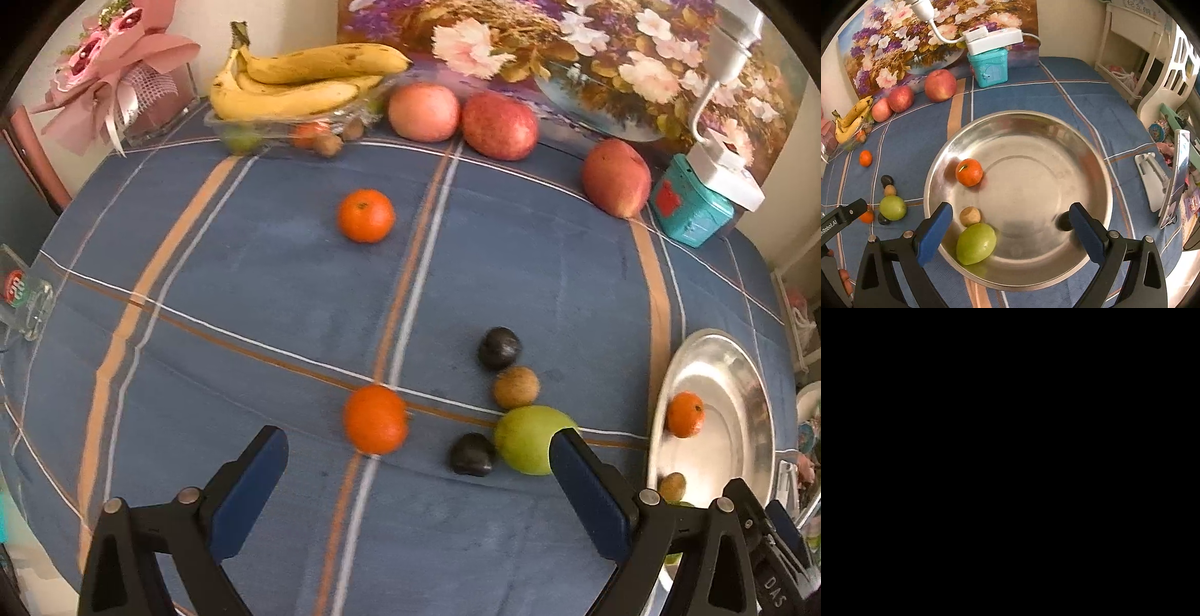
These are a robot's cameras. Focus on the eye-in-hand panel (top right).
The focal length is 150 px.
The tangerine seen at [969, 172] is approximately 3.5 cm in width.
Of the two, the green apple seen at [976, 244] and the steel bowl seen at [1093, 151], the farther is the steel bowl.
